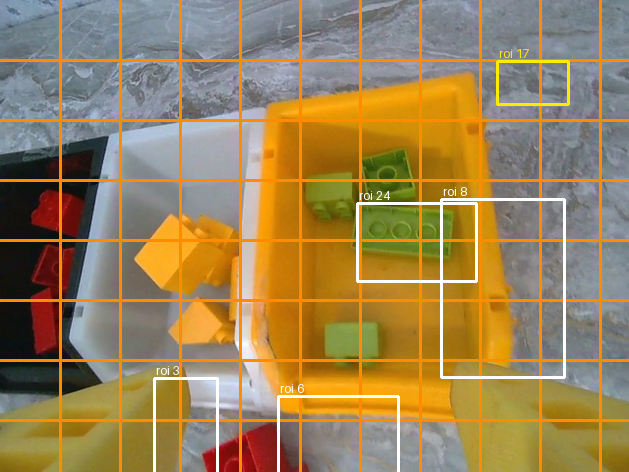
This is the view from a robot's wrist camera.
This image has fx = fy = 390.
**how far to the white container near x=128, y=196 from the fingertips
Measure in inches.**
The white container near x=128, y=196 sits 9.0 inches from the gripper's fingertips.

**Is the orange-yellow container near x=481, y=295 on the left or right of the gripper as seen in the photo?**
In this image, the orange-yellow container near x=481, y=295 sits on the gripper's right.

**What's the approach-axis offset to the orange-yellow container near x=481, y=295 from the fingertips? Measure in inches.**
Measured along the approach axis, the fingertips are short of the orange-yellow container near x=481, y=295 by 3.1 inches.

